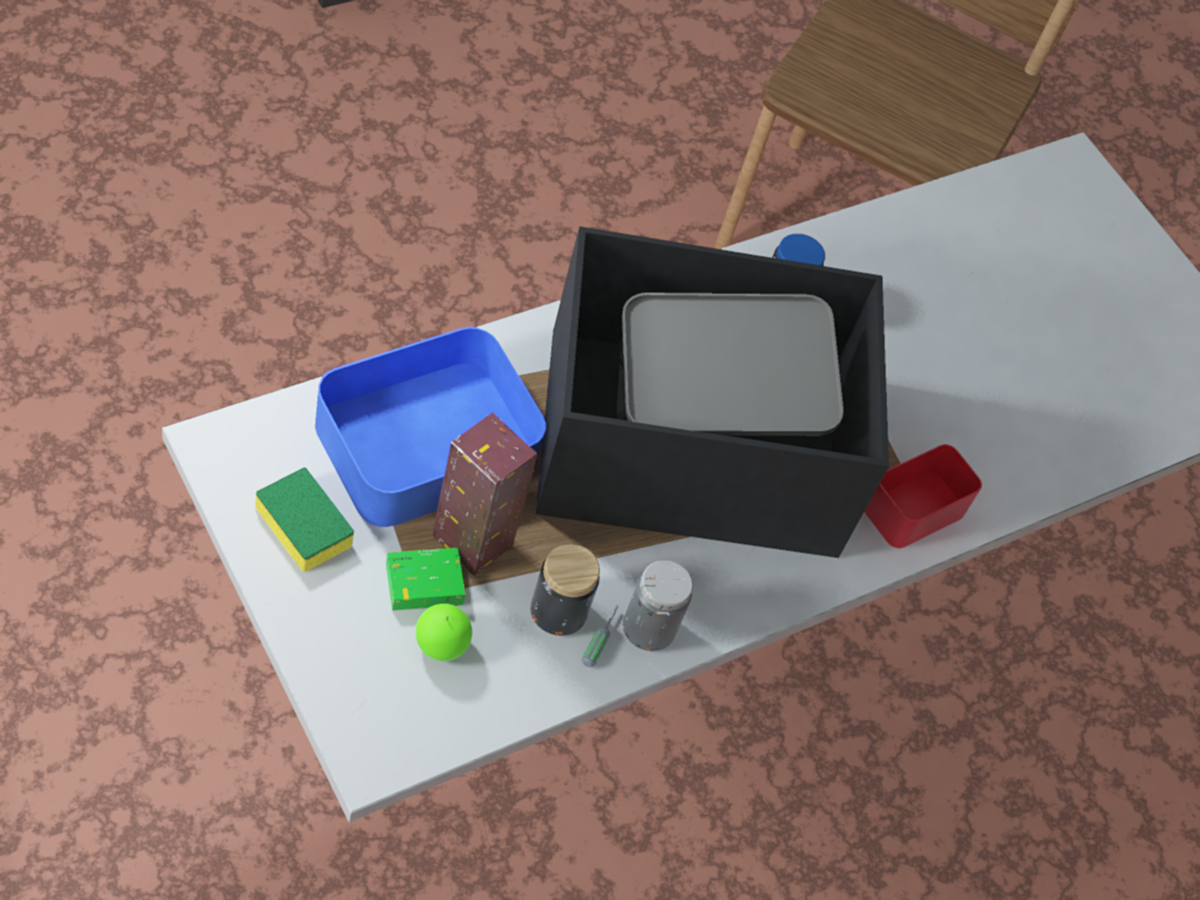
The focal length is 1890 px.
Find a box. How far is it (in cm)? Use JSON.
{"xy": [483, 492], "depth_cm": 220.9}
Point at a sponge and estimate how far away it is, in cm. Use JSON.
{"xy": [304, 519], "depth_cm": 231.0}
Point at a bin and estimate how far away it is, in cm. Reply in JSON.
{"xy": [416, 418], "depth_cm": 246.2}
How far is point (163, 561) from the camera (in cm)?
323.2
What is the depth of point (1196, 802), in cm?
332.6
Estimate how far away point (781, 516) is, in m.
2.386
